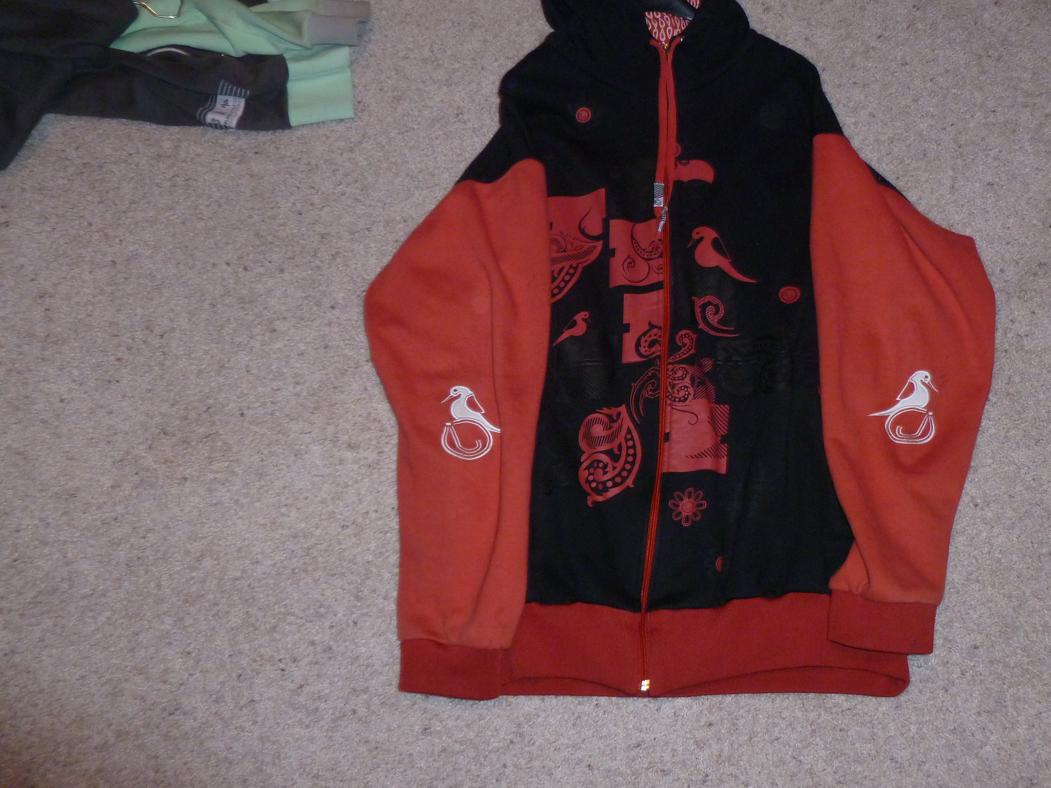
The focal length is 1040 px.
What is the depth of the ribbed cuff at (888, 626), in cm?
106.9
